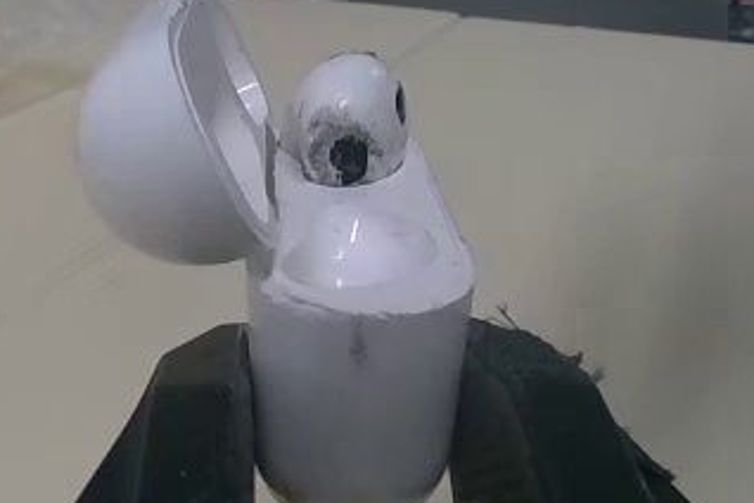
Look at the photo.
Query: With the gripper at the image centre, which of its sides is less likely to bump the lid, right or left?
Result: right
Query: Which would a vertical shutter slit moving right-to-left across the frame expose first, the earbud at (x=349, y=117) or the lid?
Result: the earbud
